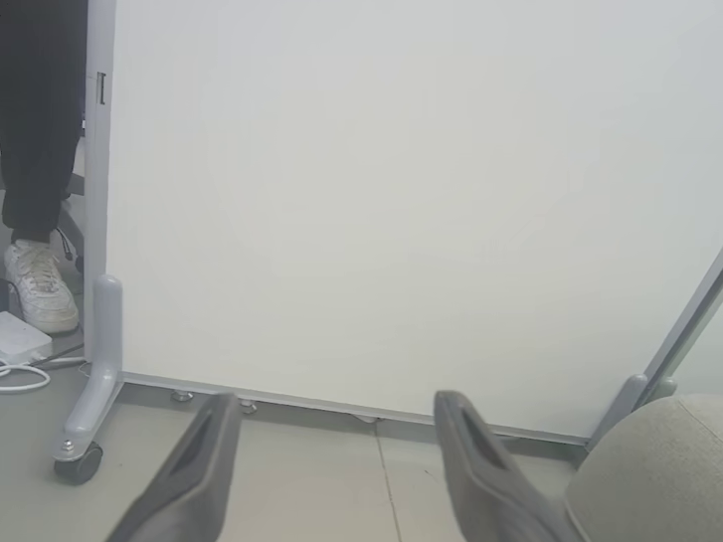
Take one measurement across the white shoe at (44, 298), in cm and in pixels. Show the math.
True size ≈ 20.4 cm
Edge pixels: (19, 239), (59, 333)
Apparent size = √((59 − 19)² + (333 − 239)²) = 102 px
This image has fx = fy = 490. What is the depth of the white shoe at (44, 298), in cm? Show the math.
Distance = focal length × true size / apparent size = 490 × 20.4 / 102 = 98.0 cm
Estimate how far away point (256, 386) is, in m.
0.795
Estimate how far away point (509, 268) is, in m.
0.742
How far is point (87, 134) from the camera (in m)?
0.574
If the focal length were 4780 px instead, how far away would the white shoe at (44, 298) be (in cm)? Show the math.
Distance = focal length × true size / apparent size = 4780 × 20.4 / 102 = 956.0 cm
